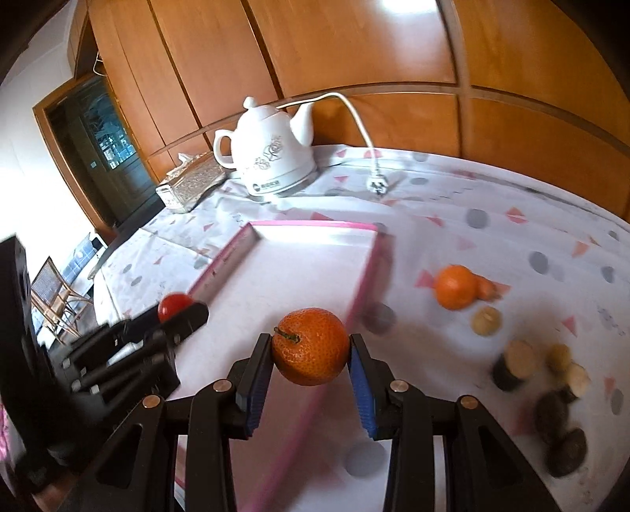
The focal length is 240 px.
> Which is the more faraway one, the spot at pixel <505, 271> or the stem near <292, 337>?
spot at pixel <505, 271>
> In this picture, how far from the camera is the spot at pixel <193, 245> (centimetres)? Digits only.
40.1
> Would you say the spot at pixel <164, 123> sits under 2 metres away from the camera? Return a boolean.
True
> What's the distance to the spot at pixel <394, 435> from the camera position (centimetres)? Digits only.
6.2
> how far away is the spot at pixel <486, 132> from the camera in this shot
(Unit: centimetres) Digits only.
26.5
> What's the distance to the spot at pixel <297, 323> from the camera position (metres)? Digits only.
0.110
